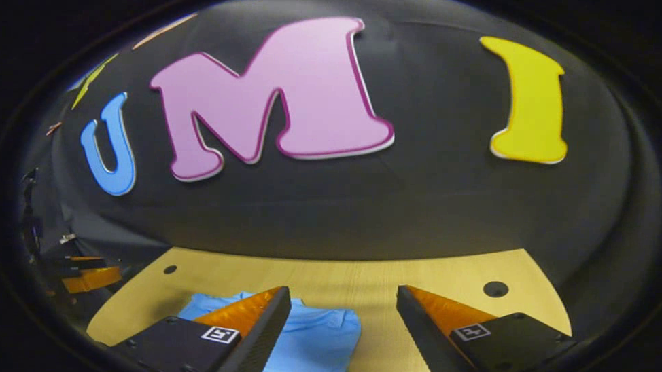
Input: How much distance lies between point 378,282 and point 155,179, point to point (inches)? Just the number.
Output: 23.3
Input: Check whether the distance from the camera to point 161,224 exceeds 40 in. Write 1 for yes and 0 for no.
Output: 0
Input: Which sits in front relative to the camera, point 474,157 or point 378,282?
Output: point 474,157
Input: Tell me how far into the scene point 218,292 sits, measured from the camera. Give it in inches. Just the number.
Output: 18.0
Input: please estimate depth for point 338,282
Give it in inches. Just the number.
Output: 18.4
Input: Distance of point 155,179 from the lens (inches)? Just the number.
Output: 15.1
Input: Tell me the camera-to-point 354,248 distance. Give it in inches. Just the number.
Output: 17.6
